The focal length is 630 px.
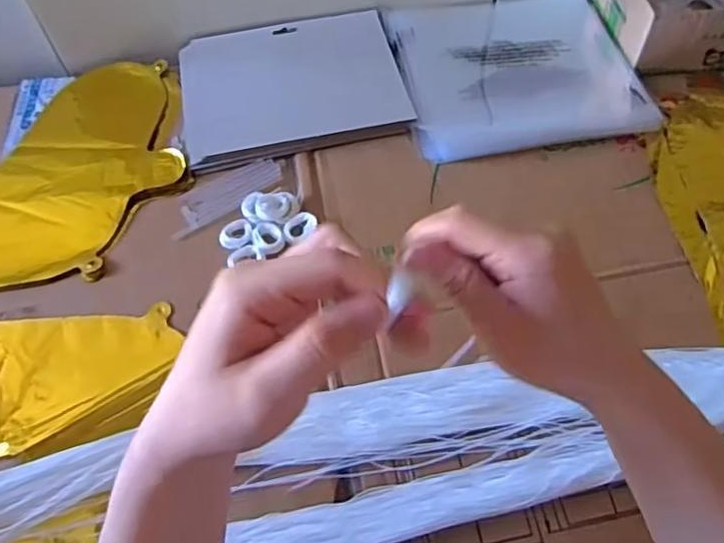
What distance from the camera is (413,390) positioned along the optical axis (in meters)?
0.434

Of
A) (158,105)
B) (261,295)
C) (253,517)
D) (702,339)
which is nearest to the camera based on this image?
(261,295)

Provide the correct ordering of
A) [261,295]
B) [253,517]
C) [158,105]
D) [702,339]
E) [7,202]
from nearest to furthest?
[261,295] < [253,517] < [702,339] < [7,202] < [158,105]

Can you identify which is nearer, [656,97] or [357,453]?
[357,453]

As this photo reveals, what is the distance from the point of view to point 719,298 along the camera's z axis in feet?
1.564

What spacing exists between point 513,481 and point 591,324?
0.614 ft

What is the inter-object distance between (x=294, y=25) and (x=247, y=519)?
473 mm

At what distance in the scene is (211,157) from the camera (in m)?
0.548

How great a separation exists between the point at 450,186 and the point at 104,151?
31.6 centimetres

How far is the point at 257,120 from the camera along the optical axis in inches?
22.91

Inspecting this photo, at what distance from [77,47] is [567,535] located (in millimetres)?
612

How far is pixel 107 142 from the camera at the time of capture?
577mm

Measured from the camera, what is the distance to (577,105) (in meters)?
0.576

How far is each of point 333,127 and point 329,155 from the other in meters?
0.034

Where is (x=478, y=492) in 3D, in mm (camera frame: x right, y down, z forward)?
(75, 140, 410)

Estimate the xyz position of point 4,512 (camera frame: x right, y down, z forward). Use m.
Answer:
(-0.221, 0.148, 0.403)

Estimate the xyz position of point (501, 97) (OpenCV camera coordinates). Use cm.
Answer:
(13.4, -16.7, 58.6)

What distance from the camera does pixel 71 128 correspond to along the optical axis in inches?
23.24

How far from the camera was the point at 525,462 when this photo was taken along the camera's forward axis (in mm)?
422

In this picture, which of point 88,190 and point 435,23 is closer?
point 88,190

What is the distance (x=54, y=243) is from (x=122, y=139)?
0.121 m

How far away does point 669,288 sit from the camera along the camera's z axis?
0.481m

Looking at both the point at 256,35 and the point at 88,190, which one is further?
the point at 256,35
